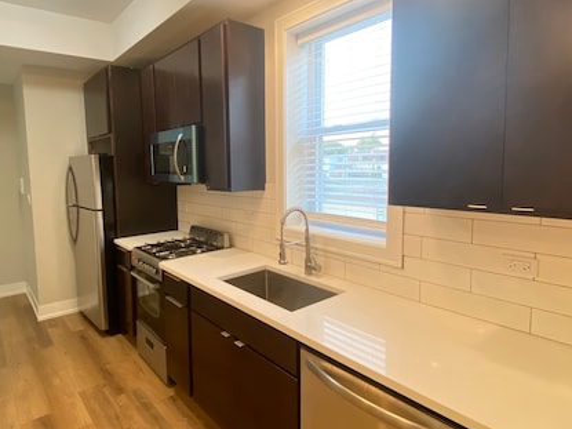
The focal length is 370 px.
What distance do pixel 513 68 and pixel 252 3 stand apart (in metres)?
1.65

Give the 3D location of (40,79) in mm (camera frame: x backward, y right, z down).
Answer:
(-3332, -2410, -1325)

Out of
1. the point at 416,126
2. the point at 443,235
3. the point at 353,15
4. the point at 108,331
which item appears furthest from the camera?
the point at 108,331

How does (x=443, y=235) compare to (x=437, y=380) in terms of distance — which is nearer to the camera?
(x=437, y=380)

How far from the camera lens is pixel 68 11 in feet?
9.17

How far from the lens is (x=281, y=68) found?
7.44ft

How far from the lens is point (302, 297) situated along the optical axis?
214 cm

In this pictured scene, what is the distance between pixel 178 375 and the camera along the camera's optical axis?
2.35 metres

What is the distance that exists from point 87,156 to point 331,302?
2.48 meters

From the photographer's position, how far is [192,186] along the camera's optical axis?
10.7 feet

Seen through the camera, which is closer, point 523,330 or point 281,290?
point 523,330

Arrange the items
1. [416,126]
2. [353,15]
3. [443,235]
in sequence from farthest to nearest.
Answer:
1. [353,15]
2. [443,235]
3. [416,126]

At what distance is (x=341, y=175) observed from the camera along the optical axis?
2.17m

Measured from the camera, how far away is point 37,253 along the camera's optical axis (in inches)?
137

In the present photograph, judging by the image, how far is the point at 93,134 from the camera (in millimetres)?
3439

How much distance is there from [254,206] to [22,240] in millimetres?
3409

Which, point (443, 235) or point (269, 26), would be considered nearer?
point (443, 235)

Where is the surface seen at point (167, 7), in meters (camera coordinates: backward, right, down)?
(-2.31, -0.79, -1.36)

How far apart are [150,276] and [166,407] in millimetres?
833

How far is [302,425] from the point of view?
150 cm

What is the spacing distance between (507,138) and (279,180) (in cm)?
141

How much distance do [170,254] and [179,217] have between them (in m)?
0.98

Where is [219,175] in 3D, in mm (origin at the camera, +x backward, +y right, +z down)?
(-2309, -429, -247)
